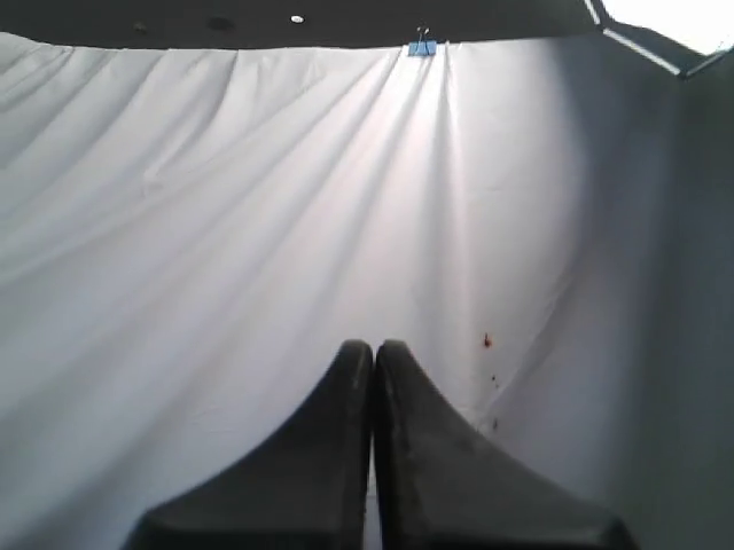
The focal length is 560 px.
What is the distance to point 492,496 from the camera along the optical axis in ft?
0.199

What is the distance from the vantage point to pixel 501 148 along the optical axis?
1.027 m

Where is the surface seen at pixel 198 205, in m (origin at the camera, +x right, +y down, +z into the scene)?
(-0.317, -0.087, 1.074)

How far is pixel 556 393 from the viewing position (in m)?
0.992

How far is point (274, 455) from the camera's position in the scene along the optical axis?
72mm

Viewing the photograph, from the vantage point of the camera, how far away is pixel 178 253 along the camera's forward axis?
3.479 ft

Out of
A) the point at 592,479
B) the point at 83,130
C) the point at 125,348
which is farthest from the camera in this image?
the point at 83,130

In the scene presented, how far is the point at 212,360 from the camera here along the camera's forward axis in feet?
3.374

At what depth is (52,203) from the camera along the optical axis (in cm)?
108.6

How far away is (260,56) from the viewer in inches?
43.91

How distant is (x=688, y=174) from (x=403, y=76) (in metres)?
0.528

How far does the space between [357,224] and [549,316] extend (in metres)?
0.380

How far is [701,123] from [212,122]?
867 millimetres

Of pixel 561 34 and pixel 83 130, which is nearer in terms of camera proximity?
pixel 561 34

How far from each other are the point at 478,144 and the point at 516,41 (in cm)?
19.8

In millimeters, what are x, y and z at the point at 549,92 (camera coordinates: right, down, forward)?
(329, -286, 1018)

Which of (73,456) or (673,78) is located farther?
(73,456)
